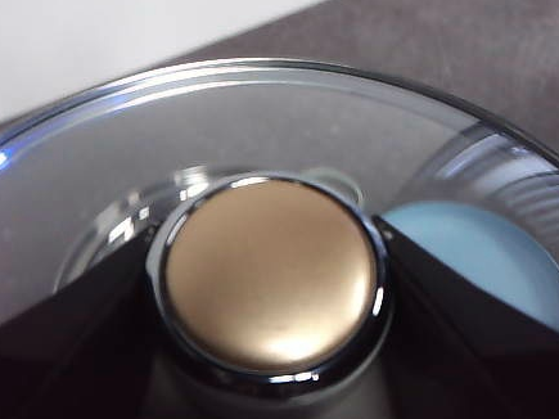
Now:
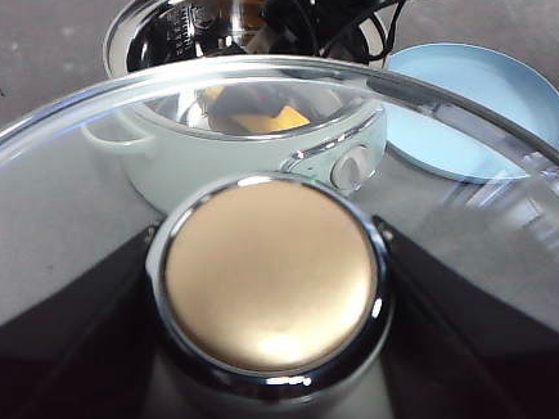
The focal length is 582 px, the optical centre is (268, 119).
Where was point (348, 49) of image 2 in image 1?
hidden
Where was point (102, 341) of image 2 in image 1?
on the gripper
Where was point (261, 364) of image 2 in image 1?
moved
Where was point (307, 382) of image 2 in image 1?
moved
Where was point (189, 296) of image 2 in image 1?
moved
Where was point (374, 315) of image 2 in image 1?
on the gripper
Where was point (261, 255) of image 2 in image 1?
moved
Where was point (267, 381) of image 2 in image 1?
moved
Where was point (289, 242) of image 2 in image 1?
moved
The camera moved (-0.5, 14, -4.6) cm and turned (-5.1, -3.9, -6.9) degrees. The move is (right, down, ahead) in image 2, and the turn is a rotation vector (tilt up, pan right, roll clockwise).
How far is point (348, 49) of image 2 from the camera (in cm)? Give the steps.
Same point in image 1: hidden, so can't triangulate
Estimated depth ≈ 49.7 cm
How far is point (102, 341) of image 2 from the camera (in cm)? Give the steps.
Same point in image 1: it moves with the camera, so can't triangulate
Estimated depth ≈ 8.8 cm
